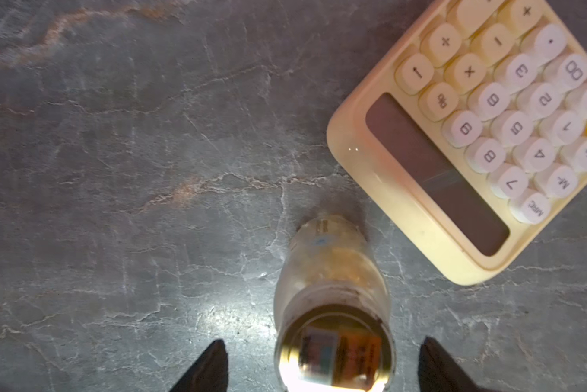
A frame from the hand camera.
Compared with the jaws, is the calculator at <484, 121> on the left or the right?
Right
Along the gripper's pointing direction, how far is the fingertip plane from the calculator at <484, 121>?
9.1 cm
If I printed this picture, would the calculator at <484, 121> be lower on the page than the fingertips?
No
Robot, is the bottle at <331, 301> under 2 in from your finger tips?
Yes
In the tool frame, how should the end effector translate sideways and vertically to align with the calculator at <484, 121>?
Right 8.9 cm, then up 5.0 cm
